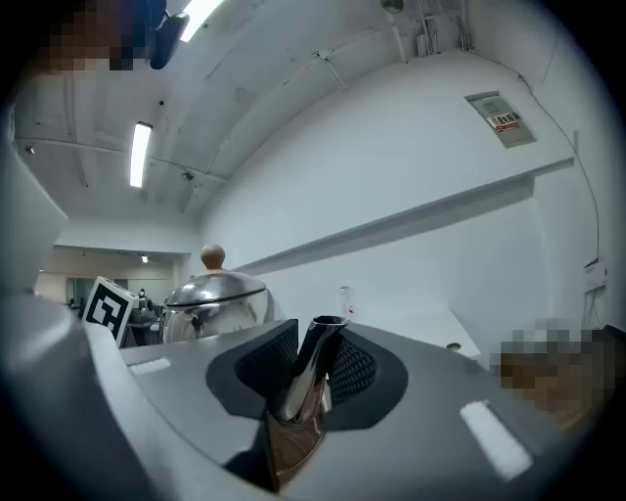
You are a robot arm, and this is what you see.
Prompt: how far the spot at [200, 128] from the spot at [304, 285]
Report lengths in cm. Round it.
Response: 226

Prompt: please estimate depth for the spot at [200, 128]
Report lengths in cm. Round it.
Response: 124

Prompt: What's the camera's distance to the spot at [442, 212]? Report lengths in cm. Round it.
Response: 83

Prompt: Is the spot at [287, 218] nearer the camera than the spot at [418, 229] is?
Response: no

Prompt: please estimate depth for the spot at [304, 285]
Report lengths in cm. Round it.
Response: 143

